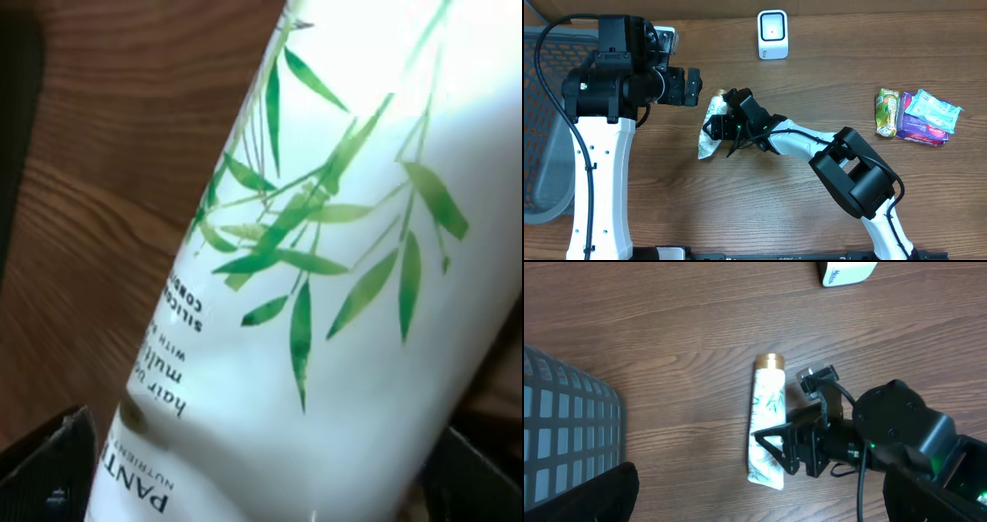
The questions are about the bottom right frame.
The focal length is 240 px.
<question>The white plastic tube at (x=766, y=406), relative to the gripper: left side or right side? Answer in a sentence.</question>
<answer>Relative to my fingers, the white plastic tube at (x=766, y=406) is on my right.</answer>
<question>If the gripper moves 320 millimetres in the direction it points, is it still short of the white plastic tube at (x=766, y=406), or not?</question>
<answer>No.</answer>
